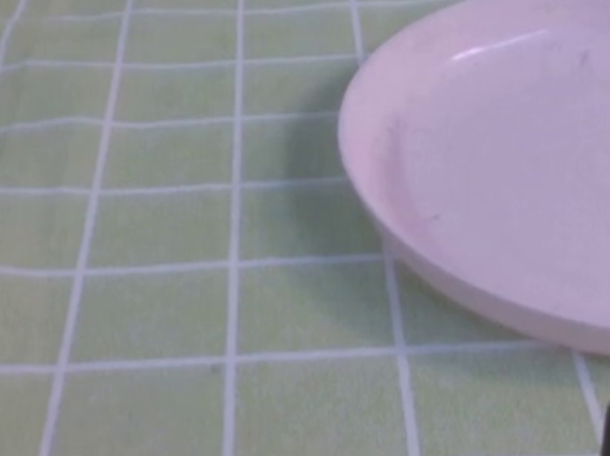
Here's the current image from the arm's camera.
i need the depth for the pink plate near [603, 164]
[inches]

~13.8 inches

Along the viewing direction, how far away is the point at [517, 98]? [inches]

~15.1 inches

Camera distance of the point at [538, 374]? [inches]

~11.2 inches

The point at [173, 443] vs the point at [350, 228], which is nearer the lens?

The point at [173, 443]

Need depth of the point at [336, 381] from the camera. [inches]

~11.3 inches

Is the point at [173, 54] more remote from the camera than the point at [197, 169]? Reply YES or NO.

YES

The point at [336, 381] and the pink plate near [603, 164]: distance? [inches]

~5.1 inches

